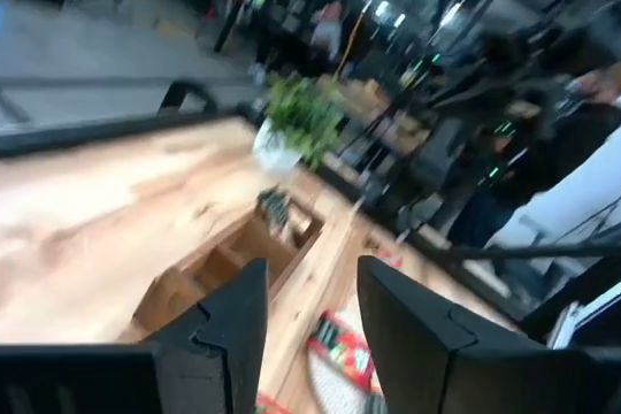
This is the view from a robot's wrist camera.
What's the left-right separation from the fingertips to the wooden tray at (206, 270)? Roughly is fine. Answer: left 0.08 m
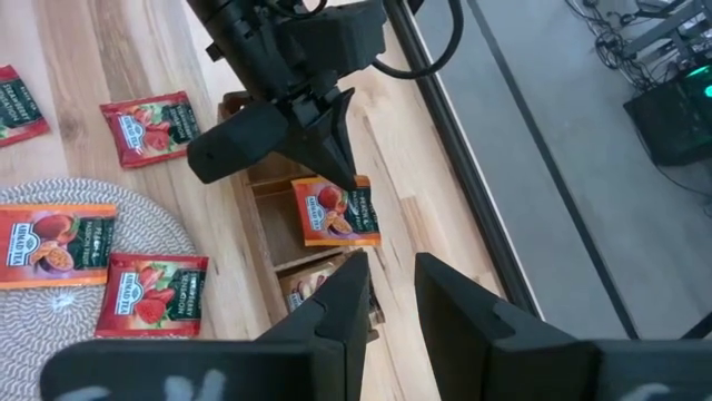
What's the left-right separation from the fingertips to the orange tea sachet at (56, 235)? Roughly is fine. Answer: left 0.25 m
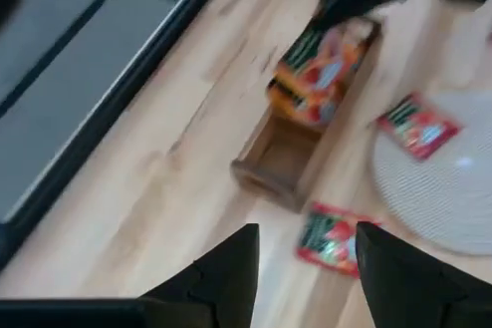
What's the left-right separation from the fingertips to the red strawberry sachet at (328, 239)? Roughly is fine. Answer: right 0.04 m
